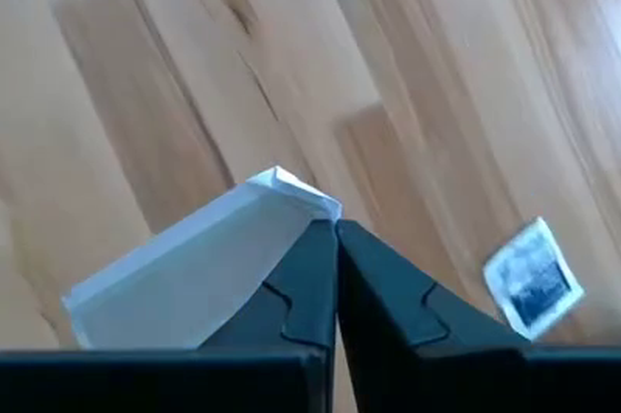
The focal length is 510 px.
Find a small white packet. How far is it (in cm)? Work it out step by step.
Pixel: (536, 291)
Edges: (507, 242), (558, 321)
Size in the image = √((558 − 507)² + (321 − 242)²) = 94 px
Actual size ≈ 5.7 cm
Distance = focal length × actual size / size in the image = 510 × 5.7 / 94 = 30.9 cm
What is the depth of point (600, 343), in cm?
30.4
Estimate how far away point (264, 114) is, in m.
0.26
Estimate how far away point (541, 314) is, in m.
0.29
